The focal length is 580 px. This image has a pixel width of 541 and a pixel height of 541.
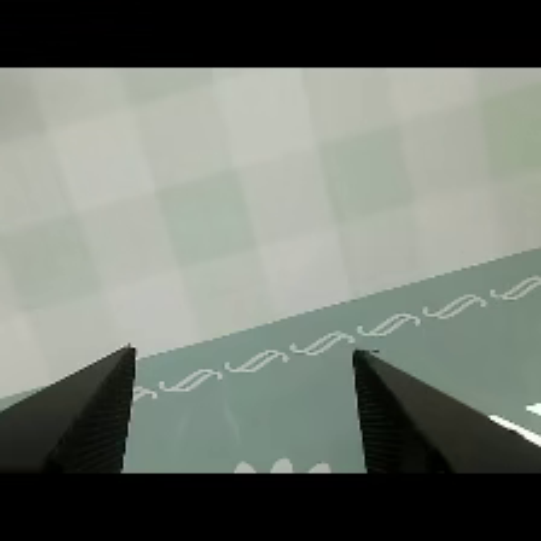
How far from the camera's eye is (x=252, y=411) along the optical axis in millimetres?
297

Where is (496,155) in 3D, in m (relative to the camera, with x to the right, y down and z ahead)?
(0.115, -0.058, 0.272)

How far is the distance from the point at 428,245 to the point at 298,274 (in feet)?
0.212

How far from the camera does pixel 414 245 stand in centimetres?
28.1

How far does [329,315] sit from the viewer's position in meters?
0.287

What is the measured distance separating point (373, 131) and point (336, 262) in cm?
6.3

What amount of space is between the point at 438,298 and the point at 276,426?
105mm

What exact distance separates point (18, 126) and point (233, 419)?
173 millimetres

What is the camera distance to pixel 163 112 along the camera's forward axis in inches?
10.20

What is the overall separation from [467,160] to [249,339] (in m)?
0.134

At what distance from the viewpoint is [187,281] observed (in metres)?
0.279

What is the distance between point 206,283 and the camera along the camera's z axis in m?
0.280

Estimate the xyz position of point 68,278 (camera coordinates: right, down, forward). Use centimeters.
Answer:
(-8.7, 0.0, 27.6)

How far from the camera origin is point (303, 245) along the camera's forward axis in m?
0.277

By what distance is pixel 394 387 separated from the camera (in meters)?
0.100

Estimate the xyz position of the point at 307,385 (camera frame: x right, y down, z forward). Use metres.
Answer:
(0.028, 0.054, 0.295)

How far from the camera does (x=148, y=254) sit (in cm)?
27.5

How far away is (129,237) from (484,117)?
17.4cm
